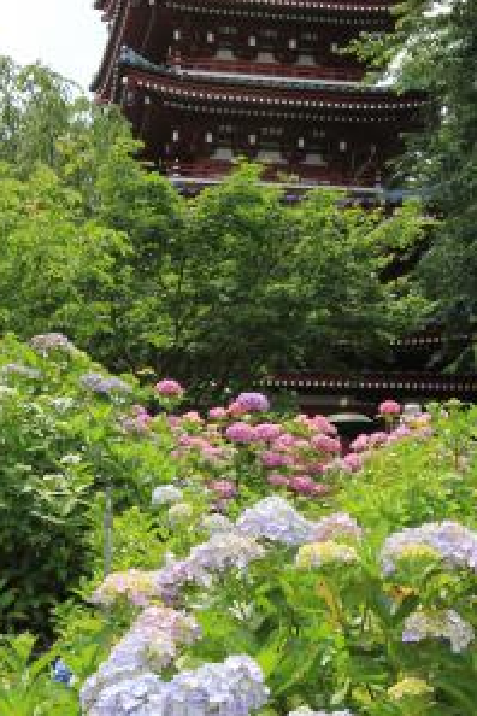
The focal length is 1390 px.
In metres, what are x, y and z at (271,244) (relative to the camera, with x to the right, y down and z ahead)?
(0.43, -1.49, 18.31)

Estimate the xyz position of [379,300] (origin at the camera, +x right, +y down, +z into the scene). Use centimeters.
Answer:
(192, -79, 1892)

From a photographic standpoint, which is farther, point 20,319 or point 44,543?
point 20,319

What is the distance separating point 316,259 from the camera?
18.0 meters

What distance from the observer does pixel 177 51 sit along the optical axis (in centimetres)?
2699

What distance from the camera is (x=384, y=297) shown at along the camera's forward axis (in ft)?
62.2

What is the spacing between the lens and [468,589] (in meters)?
2.31

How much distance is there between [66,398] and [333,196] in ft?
40.2

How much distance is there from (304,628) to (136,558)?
275 cm

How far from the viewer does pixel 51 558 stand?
19.6ft

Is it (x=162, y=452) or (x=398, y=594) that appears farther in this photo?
(x=162, y=452)

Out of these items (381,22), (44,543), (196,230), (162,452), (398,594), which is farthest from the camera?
(381,22)

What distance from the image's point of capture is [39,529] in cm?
604

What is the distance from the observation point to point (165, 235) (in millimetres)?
17905

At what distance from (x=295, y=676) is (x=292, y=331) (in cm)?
1589

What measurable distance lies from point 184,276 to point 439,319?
4.96m

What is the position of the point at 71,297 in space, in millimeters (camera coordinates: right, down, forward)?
(-1850, -666, 15435)

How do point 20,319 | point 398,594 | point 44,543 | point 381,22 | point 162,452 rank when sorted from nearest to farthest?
point 398,594, point 44,543, point 162,452, point 20,319, point 381,22

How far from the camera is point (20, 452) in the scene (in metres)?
6.38

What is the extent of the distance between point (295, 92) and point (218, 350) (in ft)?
28.2

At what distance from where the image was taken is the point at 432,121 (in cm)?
2459

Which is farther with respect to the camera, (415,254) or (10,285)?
(415,254)

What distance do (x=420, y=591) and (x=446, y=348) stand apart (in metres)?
20.0
